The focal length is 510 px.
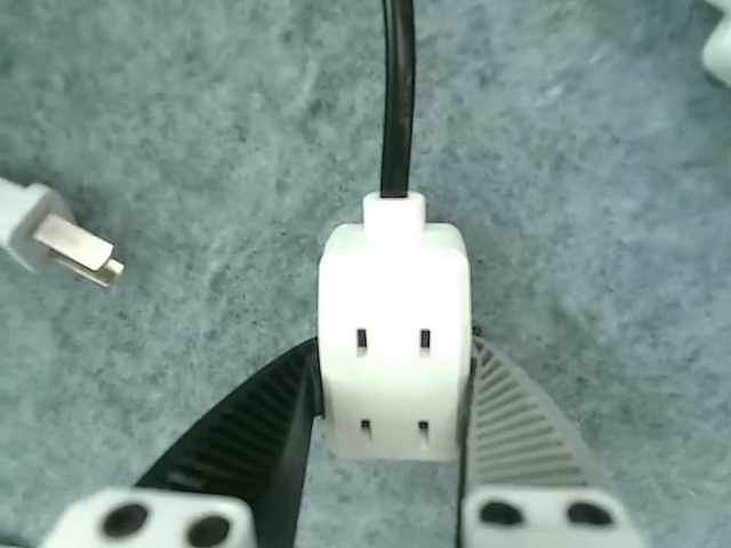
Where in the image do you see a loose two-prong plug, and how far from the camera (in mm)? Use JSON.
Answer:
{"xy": [51, 239], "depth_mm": 105}

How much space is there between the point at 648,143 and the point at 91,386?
149 millimetres

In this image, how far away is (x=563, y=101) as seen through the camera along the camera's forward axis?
104 mm

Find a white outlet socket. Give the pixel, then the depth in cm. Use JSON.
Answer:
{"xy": [394, 287], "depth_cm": 10.1}

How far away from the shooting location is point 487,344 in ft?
0.377

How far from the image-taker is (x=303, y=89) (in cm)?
10.6

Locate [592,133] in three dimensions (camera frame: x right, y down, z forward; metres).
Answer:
(0.047, -0.029, 0.107)

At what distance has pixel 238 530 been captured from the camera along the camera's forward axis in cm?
7.0

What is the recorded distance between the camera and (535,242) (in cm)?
11.8

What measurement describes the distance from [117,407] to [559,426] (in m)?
0.116

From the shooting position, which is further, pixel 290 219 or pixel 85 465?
pixel 85 465

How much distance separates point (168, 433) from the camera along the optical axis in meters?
0.146

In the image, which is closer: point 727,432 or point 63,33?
point 63,33

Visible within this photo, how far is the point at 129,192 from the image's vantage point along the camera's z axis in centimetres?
11.8

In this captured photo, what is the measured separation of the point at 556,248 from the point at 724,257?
3.8 cm

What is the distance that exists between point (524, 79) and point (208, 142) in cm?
6.7

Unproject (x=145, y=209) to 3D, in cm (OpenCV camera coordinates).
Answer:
(-5.0, -1.5, 11.9)

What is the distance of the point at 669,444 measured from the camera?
0.140 metres

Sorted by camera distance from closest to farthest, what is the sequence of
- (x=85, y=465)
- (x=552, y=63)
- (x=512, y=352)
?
1. (x=552, y=63)
2. (x=512, y=352)
3. (x=85, y=465)
